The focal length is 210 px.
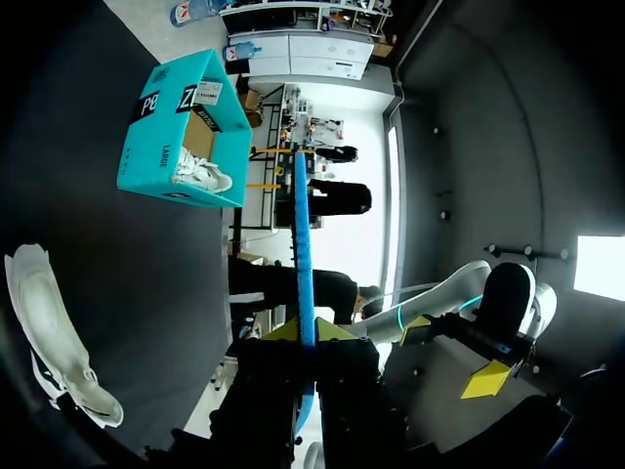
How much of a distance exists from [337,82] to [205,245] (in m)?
3.174

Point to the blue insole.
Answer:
(301, 225)

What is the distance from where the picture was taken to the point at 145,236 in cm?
34.7

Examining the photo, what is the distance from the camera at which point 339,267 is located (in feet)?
10.824

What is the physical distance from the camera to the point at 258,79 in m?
2.426

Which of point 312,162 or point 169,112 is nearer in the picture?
point 169,112

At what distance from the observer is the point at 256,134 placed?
316.1 cm

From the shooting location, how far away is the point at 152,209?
370 mm

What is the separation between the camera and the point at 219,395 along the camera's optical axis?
6.940ft

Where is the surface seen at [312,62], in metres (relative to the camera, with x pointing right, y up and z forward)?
(0.033, 2.495, 2.102)

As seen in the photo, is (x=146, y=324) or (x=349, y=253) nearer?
(x=146, y=324)

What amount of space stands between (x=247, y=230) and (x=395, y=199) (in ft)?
7.891

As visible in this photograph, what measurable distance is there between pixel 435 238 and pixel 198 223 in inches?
131.55

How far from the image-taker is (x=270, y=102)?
310.0 centimetres

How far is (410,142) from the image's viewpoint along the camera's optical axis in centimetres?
290.5

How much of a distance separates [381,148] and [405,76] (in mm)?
1474

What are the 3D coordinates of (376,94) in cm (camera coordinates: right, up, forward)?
(109.0, 240.5, 267.2)

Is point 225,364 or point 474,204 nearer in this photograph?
point 474,204
